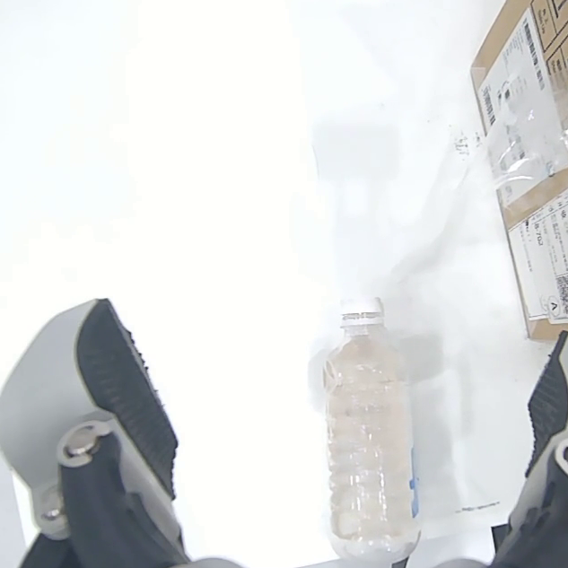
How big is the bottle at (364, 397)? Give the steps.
Real size ≈ 17.4 cm
Edges: (357, 301), (377, 559)
Apparent size = √((377 - 357)² + (559 - 301)²) = 259 px
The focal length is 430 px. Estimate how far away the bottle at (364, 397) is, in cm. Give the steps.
Distance from the camera = focal length · real size / apparent size = 430 · 17.4 / 259 = 28.9 cm
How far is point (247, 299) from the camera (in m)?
0.34
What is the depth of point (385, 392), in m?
0.31
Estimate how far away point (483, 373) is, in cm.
35.1
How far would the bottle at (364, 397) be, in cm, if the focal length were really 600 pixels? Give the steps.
Distance from the camera = focal length · real size / apparent size = 600 · 17.4 / 259 = 40.3 cm
